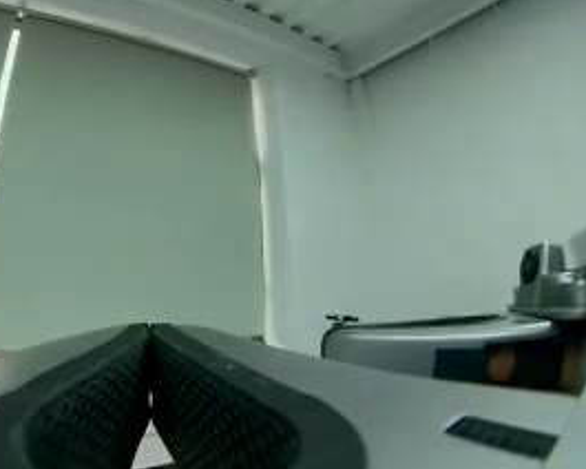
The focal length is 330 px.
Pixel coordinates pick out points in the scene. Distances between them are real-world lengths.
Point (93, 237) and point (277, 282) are 1.35 m apart.
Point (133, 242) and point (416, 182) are 2.45 m apart.
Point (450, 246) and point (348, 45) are 2.00 m apart.
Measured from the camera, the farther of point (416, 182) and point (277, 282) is point (416, 182).
